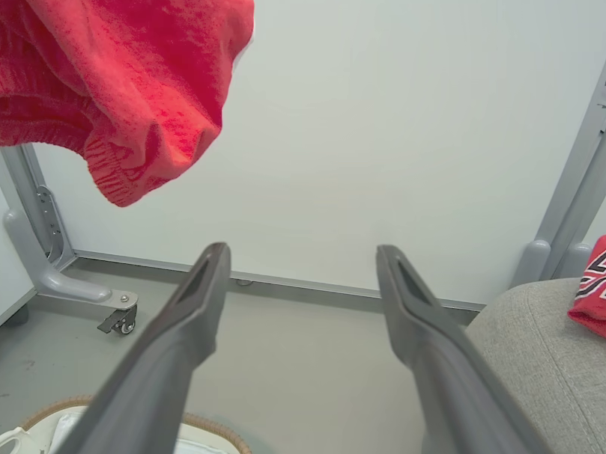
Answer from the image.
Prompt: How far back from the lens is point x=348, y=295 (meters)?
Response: 0.846

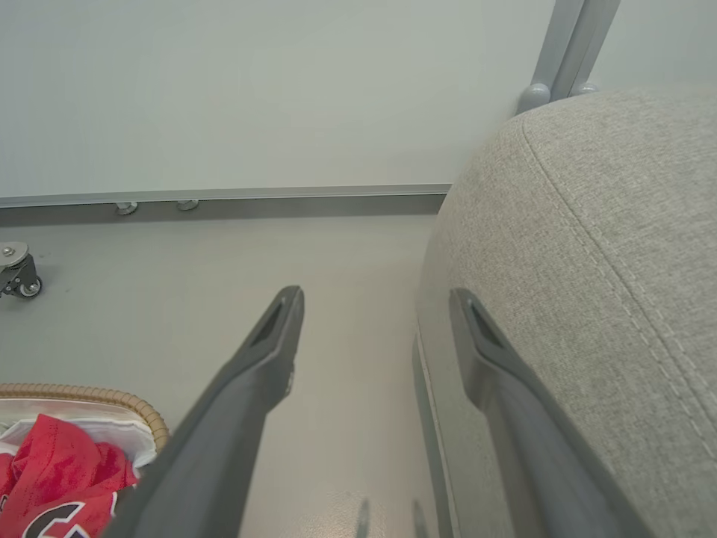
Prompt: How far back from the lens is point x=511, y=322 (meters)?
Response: 0.183

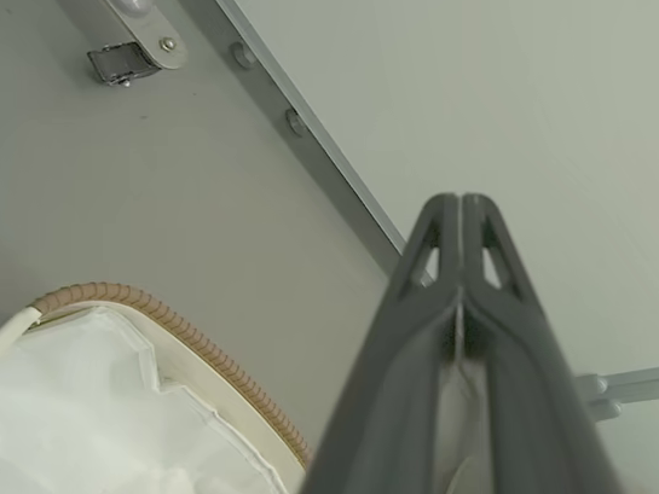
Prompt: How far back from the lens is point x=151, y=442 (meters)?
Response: 0.501

